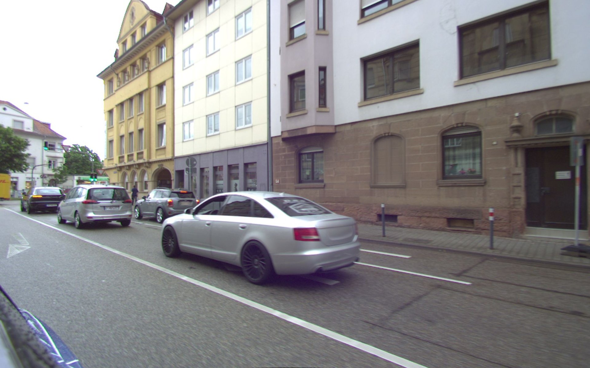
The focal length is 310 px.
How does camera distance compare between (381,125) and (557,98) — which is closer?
(557,98)

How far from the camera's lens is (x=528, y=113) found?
28.7 ft

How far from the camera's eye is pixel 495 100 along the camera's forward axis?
932cm

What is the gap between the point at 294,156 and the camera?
48.6 ft

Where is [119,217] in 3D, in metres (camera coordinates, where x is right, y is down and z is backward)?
(-6.36, 1.26, -11.39)

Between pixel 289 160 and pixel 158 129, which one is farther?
pixel 158 129

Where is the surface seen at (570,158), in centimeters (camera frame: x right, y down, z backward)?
(770, -67, -842)

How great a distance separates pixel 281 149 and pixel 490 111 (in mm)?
8918

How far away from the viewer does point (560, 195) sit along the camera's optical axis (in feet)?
28.2

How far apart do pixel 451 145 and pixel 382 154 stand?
8.33 ft

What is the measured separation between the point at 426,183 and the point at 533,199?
2.97 meters

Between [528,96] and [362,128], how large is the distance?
531 cm

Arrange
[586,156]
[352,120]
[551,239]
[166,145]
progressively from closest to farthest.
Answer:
[586,156], [551,239], [352,120], [166,145]

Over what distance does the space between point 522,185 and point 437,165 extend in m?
2.42

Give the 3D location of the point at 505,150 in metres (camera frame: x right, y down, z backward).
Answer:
(6.39, -0.96, -9.12)

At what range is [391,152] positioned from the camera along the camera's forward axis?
12215mm

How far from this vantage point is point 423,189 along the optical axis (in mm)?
10694

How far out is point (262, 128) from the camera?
16.3 metres

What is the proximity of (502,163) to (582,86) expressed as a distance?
2566 millimetres

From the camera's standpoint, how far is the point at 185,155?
22059 millimetres

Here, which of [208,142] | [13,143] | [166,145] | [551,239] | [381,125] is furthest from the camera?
[13,143]

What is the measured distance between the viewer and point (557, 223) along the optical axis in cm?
860

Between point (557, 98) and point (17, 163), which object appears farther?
point (17, 163)
